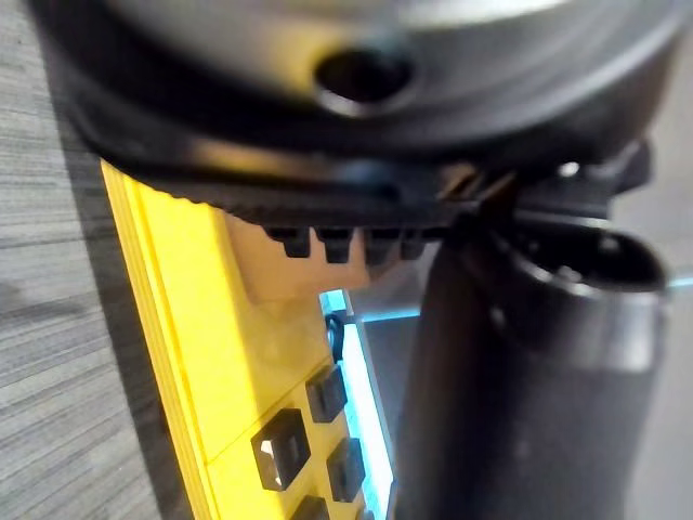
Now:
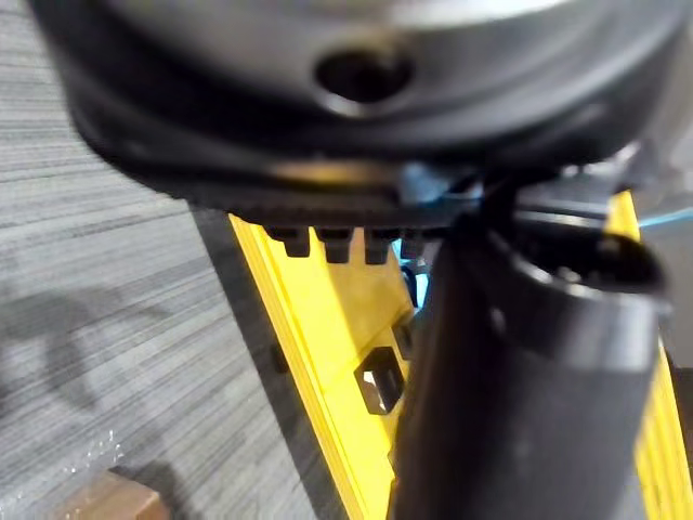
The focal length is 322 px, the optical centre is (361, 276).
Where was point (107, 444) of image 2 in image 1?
out of view
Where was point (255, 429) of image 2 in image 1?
[122, 504]
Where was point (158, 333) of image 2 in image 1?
[11, 381]
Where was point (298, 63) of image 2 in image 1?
moved
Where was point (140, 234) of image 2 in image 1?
[11, 262]
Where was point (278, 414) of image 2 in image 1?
[156, 485]
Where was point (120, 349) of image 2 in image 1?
out of view
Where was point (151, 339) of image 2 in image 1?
[0, 389]
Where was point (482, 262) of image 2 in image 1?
on the gripper
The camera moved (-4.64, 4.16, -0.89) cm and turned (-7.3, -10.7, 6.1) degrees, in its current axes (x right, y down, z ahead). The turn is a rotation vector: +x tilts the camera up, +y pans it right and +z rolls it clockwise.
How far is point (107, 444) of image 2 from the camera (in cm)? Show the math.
Same point in image 1: out of view, so can't triangulate
Depth ≈ 54.3 cm
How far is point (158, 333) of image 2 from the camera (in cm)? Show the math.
Same point in image 1: (11, 381)
Lens distortion: too large to triangulate
Depth ≈ 63.5 cm
